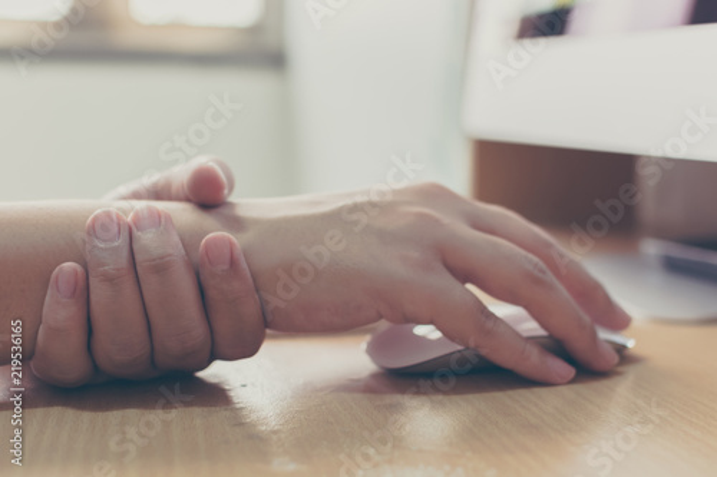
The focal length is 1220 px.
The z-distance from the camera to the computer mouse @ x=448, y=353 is 47.5 centimetres.
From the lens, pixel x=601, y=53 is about 63.1 centimetres away.
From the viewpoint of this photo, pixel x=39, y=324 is 45.3 centimetres away.
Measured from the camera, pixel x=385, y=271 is 47.6 centimetres away.
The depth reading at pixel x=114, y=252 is 44.1 centimetres.
